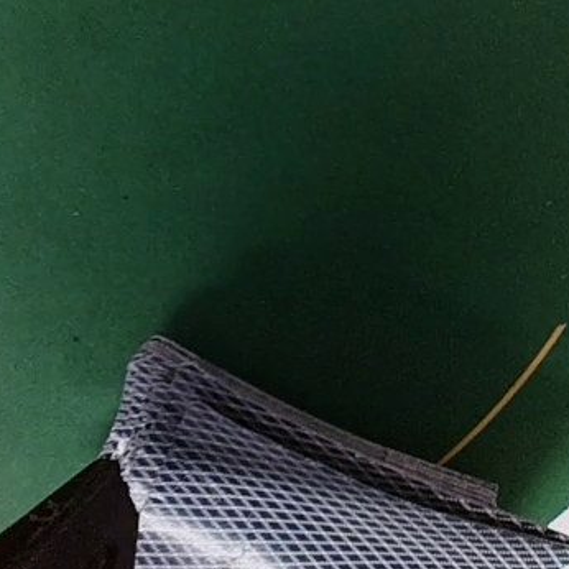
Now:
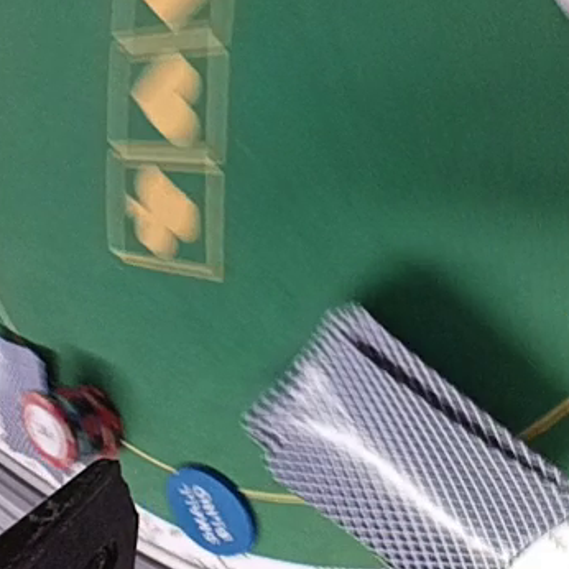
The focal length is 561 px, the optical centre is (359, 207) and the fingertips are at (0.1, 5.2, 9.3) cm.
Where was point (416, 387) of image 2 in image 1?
[294, 443]
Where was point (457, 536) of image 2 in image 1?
out of view
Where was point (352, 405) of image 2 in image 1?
[206, 489]
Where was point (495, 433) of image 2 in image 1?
[421, 479]
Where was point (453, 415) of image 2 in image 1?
[354, 470]
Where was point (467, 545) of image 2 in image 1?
out of view
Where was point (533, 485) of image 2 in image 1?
[493, 541]
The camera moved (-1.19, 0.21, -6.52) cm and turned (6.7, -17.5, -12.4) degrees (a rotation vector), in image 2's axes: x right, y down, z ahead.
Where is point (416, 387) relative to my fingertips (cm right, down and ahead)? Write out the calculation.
Same point in image 1: (294, 443)
Lens distortion: significant, but it mostly cancels in the depth
With the camera's turn undone = (294, 443) rotated by (-6.7, 17.5, 12.4) degrees = (407, 522)
Shift in y = 522 - 387 = 135 px
Pixels from centre = 522 - 207 = 315 px
Depth = (focal length * move down - pixels from centre * move ahead) / shift = (561 * 0.21 - 315 * (-6.52)) / 135 = (117.81 - (-2053.8)) / 135 = 2171.61 / 135 = 16.1 cm
Right of the camera: about 1.7 cm
Down from the camera: about 5.4 cm
Offset = (right, down, depth) - fingertips = (1.7, 5.4, 16.1) - (0.1, 5.2, 9.3) = (1.6, 0.2, 6.8) cm
Between the fingers? no
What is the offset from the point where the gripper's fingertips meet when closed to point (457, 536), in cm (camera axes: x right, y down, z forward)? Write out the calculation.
Same point in image 1: out of view, so can't triangulate
Depth by eye: about 15.3 cm
Right of the camera: about 3.1 cm
Down from the camera: about 10.3 cm
Offset = (right, down, depth) - fingertips = (3.1, 10.3, 15.3) - (0.1, 5.2, 9.3) = (3.0, 5.1, 6.0) cm
Between the fingers? no
